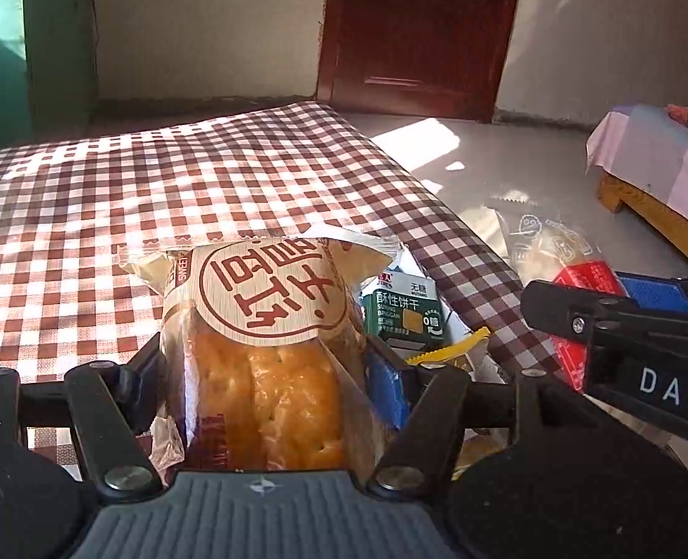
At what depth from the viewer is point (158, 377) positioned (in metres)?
0.112

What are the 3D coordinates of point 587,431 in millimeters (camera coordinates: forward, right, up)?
(72, 45, -28)

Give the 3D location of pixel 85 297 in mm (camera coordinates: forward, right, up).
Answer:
(297, -184, -17)

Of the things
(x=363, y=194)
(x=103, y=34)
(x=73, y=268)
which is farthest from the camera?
(x=103, y=34)

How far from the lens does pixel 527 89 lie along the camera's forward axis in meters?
2.116

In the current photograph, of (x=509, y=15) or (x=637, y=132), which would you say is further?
(x=509, y=15)

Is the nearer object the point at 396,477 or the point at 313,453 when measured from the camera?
the point at 396,477

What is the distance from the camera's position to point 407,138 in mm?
1759

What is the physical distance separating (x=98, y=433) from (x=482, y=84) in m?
2.255

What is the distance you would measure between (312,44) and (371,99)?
0.367 meters

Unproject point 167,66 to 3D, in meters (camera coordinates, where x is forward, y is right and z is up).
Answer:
(1.401, -0.598, 0.737)

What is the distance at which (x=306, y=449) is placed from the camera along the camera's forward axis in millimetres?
104

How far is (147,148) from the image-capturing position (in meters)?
0.492

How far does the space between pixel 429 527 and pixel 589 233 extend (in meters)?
1.630

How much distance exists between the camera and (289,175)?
1.600 feet

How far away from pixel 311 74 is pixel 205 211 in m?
1.442

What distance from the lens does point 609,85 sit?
2.338 metres

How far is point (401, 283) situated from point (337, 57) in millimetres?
1599

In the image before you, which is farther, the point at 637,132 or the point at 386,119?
the point at 386,119

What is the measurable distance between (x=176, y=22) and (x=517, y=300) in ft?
4.802

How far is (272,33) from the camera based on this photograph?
148.5 cm

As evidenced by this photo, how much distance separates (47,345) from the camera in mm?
255

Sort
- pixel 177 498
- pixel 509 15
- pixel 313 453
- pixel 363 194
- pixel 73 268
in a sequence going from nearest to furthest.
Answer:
pixel 177 498 < pixel 313 453 < pixel 73 268 < pixel 363 194 < pixel 509 15
